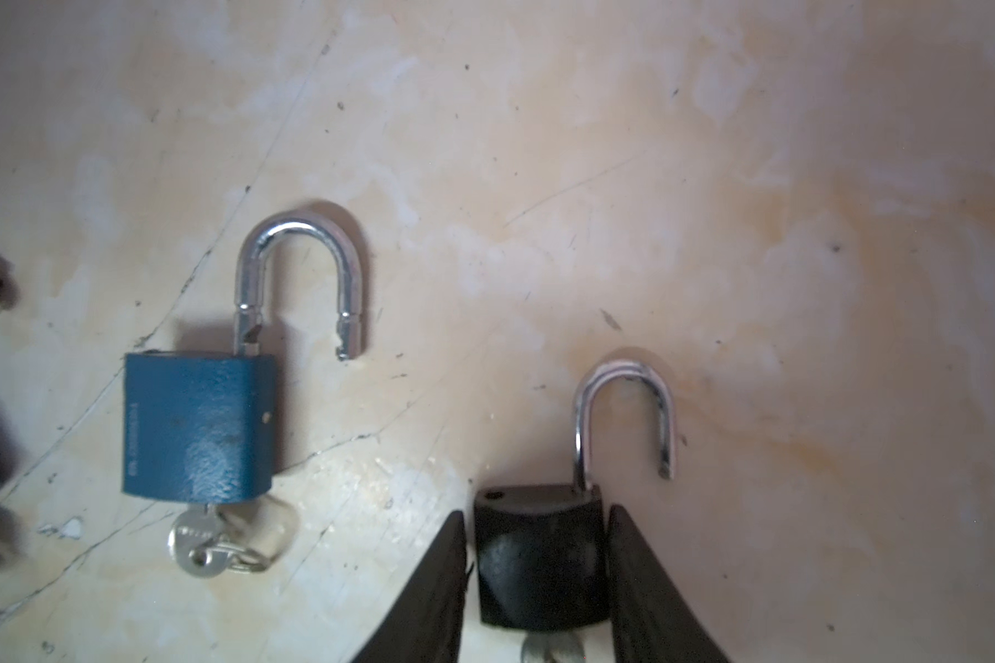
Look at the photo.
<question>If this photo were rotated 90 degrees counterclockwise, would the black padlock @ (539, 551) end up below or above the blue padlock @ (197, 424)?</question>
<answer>Above</answer>
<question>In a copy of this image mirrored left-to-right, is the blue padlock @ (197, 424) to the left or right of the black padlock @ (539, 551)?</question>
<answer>Right</answer>
